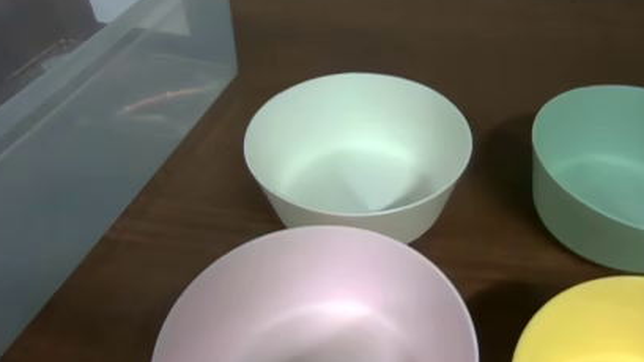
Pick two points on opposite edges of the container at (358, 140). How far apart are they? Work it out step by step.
Physical size: about 12.0 cm
Opposite edges: (246, 138), (464, 168)
Apparent size = sqrt((464 - 246)^2 + (168 - 138)^2) = 220 px
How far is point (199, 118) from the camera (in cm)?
35.9
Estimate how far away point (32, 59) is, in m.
0.394
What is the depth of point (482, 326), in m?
0.252
